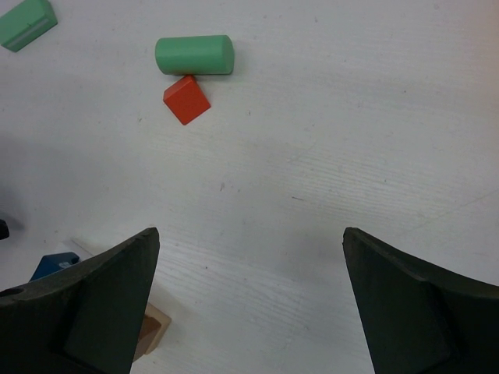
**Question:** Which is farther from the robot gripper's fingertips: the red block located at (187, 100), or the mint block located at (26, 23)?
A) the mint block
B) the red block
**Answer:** A) the mint block

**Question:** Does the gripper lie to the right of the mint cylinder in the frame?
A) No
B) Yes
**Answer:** B) Yes

